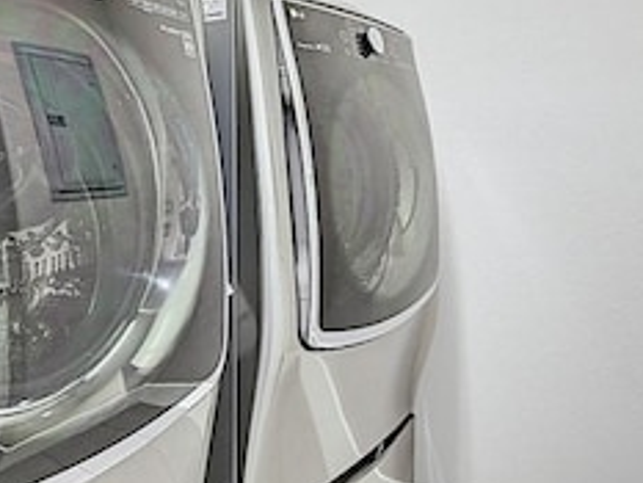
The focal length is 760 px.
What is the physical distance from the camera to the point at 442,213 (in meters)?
2.20

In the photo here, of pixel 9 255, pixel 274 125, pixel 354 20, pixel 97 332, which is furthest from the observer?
pixel 354 20

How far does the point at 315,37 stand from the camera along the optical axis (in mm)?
1476

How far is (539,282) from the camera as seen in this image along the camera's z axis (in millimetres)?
2103

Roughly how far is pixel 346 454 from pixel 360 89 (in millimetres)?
767

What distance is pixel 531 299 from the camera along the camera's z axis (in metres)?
2.12

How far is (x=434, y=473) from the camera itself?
2.30 m

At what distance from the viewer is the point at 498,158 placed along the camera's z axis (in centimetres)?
212

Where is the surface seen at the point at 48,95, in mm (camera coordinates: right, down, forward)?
(-323, -176, 877)

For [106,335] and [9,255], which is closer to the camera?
[9,255]

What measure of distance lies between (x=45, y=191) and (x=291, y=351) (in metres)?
0.63

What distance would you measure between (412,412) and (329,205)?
2.75 feet

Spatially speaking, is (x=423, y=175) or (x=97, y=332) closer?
(x=97, y=332)

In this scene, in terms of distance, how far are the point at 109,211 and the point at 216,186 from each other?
24 cm

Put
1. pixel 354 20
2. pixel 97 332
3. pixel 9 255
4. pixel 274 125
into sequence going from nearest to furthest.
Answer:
pixel 9 255 → pixel 97 332 → pixel 274 125 → pixel 354 20

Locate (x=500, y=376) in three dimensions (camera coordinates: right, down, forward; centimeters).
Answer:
(49, 36, 218)

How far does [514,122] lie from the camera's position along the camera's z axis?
2.09m

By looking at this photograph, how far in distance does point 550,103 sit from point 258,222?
1059 mm

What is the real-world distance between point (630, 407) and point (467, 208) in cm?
65

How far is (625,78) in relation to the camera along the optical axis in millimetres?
1941

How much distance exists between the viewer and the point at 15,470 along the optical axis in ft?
2.87

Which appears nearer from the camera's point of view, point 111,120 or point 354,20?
point 111,120

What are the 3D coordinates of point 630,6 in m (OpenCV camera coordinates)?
(0.79, -0.60, 1.91)
